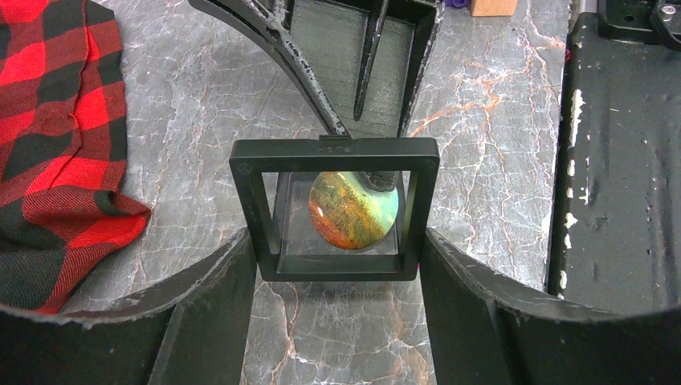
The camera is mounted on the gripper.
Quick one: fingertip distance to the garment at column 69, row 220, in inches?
6.2 inches.
